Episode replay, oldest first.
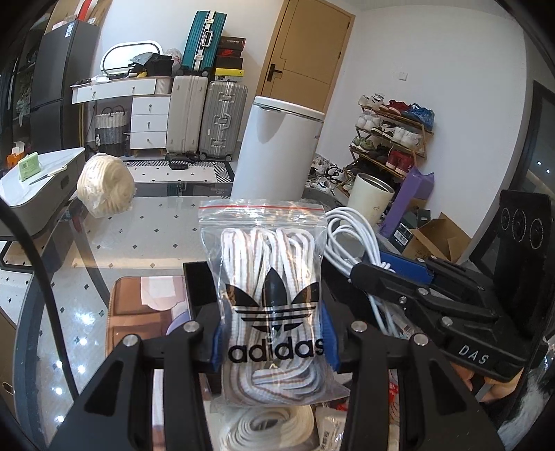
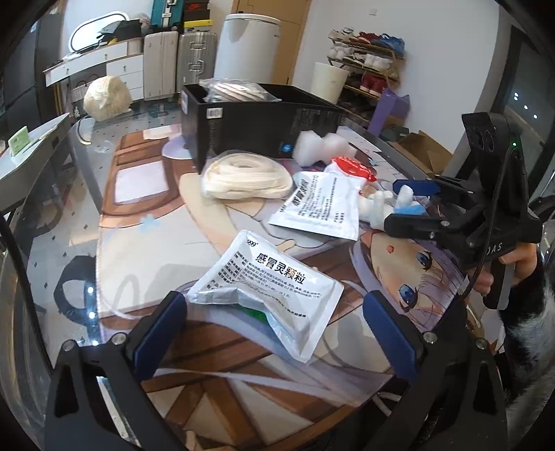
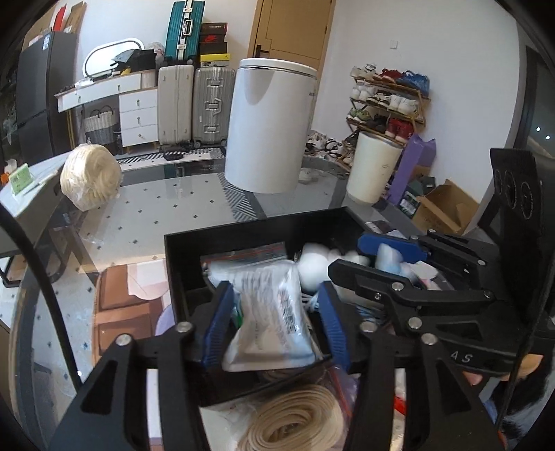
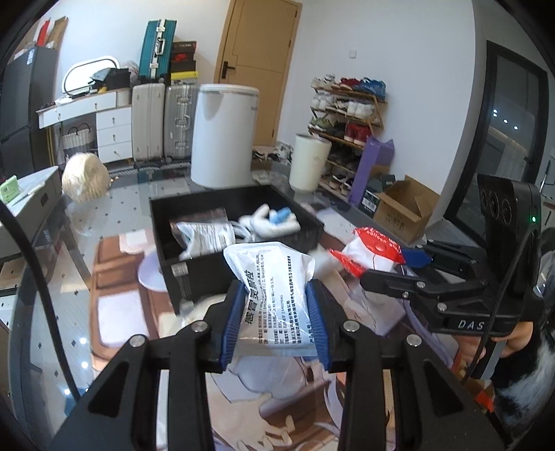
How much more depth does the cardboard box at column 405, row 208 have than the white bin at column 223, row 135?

76.4 cm

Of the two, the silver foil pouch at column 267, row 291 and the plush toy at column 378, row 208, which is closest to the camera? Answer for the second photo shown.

The silver foil pouch

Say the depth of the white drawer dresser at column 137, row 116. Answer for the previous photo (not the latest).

131.1 cm

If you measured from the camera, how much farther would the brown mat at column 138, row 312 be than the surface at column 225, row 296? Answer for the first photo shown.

9.6 cm

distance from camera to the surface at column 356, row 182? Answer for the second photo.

19.8 cm

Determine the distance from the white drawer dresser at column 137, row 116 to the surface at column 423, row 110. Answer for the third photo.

224.3 cm

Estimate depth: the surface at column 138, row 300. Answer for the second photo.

10.8 cm

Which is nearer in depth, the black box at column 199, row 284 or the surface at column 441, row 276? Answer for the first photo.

The surface at column 441, row 276

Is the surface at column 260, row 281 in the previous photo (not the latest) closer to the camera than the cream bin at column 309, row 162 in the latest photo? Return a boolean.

True

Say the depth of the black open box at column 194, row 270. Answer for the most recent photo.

16.9 cm

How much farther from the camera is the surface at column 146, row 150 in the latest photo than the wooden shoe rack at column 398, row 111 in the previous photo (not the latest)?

42.0 cm

